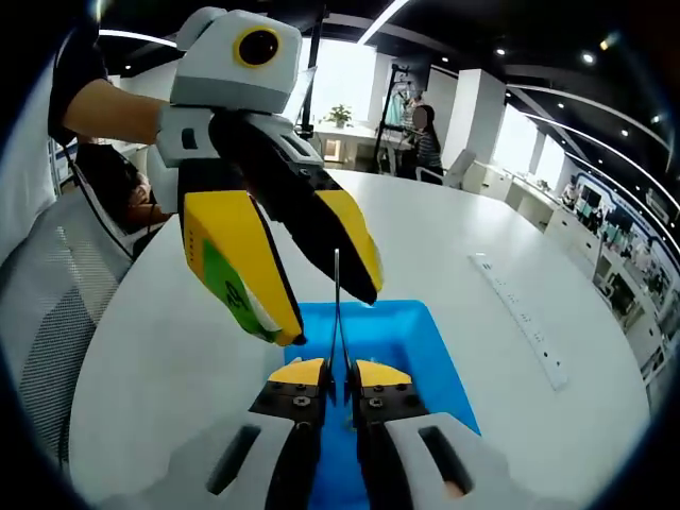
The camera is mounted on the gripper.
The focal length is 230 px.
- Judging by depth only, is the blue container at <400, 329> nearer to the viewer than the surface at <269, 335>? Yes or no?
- no
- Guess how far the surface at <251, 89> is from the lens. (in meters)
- about 0.091 m
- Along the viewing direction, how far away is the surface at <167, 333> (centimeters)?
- about 17.1 cm
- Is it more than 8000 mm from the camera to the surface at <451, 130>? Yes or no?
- no
